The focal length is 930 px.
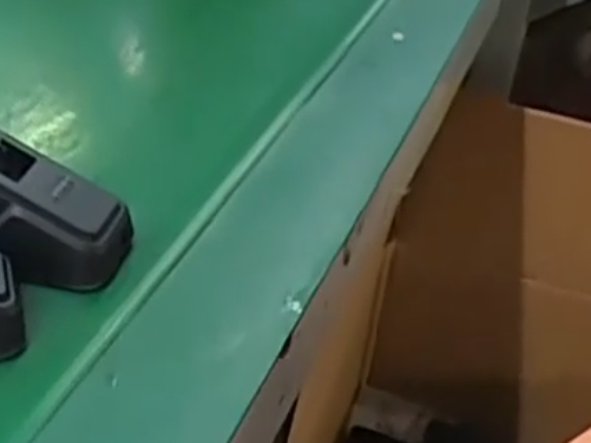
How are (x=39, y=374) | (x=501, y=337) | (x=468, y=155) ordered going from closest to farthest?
1. (x=39, y=374)
2. (x=468, y=155)
3. (x=501, y=337)

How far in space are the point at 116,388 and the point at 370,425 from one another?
0.79m

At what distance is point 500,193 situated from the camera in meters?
0.81

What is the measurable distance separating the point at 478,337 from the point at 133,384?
67.1 centimetres

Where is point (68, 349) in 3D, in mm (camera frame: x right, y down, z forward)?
(-77, 43, 315)

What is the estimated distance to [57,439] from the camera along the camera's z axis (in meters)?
0.28

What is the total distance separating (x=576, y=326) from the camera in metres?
0.92

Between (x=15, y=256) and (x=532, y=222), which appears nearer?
(x=15, y=256)

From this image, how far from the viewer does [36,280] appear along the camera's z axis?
338mm

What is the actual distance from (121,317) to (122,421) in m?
0.04

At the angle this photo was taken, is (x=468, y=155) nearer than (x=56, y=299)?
No

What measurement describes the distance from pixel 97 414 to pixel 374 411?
786mm

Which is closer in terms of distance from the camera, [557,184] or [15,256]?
[15,256]

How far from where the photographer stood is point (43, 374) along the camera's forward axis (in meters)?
0.31

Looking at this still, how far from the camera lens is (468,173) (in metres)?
0.78

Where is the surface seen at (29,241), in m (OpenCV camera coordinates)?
(-0.094, 0.007, 0.332)

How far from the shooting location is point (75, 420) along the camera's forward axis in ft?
0.94

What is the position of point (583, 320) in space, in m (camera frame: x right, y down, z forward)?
(0.287, 0.099, 0.914)

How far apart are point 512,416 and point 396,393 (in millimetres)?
128

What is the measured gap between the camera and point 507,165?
2.585ft

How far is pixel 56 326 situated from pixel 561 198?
59.4 cm

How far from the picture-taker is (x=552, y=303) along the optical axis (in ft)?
2.95

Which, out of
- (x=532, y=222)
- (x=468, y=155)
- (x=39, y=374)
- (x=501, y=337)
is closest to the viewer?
(x=39, y=374)
